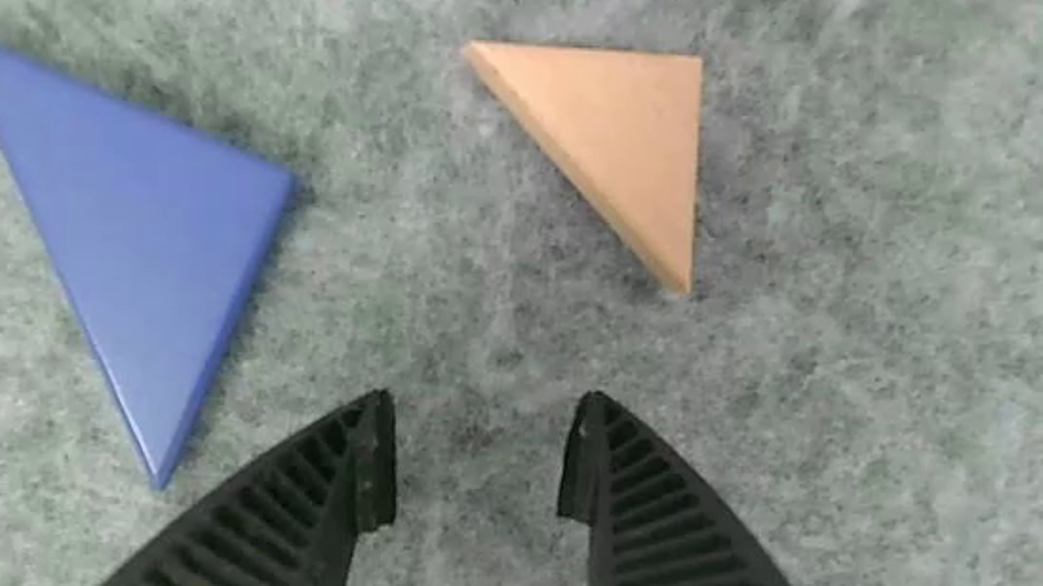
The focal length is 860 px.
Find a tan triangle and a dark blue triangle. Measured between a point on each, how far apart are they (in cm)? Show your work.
Tan triangle: at (617, 143), depth: about 12.2 cm
Dark blue triangle: at (130, 219), depth: about 11.5 cm
Gap in the image plane: about 6.7 cm
Depth gap = 12.2 - 11.5 = 0.7 cm
Distance = sqrt(gap in the image plane^2 + depth gap^2) = sqrt(6.7^2 + 0.7^2) = 6.7 cm
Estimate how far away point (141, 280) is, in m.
0.116
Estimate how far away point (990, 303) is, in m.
0.140
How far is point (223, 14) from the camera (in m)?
0.124
